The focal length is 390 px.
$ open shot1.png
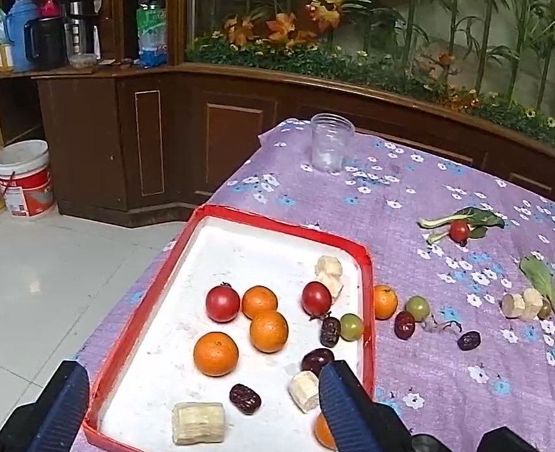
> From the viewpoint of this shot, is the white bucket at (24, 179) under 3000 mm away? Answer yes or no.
yes
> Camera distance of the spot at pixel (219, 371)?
roughly 290 mm
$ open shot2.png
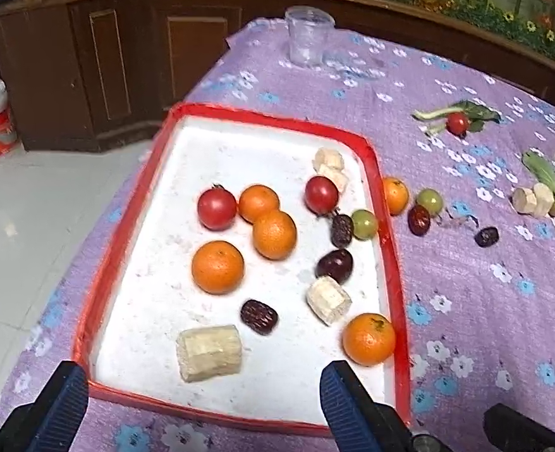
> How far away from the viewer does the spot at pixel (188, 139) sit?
roughly 388 mm
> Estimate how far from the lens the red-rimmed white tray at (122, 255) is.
roughly 263 mm
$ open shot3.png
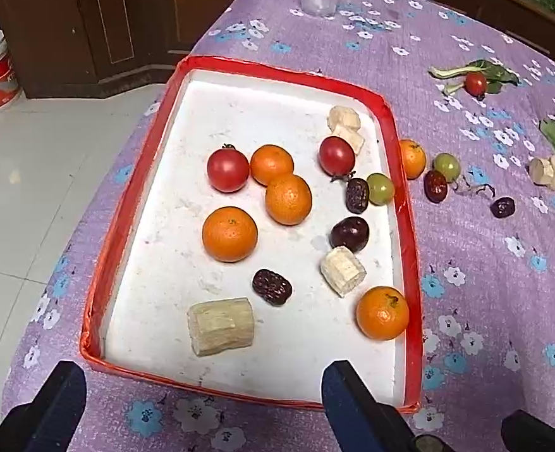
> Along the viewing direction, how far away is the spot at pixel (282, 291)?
roughly 245 mm
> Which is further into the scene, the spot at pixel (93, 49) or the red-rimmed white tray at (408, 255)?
the spot at pixel (93, 49)
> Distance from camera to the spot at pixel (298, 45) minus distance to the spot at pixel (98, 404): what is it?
roughly 277 mm
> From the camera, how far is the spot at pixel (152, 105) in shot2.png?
roughly 1596 mm
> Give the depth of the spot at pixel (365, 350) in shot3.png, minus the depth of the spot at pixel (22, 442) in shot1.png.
186 mm
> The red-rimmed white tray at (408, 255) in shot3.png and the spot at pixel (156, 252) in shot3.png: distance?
roughly 182 mm
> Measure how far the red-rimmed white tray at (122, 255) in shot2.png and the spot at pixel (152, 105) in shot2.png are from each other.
roughly 1506 mm
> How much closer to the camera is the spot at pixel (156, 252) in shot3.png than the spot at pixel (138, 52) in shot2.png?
1149 mm
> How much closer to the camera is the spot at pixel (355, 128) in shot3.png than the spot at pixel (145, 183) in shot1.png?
1326 mm
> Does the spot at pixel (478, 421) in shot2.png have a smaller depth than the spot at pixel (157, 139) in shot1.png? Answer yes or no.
yes
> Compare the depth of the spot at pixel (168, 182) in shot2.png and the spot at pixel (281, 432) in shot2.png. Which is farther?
the spot at pixel (168, 182) in shot2.png
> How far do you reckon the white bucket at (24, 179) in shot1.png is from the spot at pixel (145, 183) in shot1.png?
roughly 616 mm
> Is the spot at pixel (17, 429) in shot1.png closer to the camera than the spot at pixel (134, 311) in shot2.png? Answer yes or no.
yes
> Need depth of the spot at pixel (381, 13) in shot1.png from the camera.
roughly 1292 mm
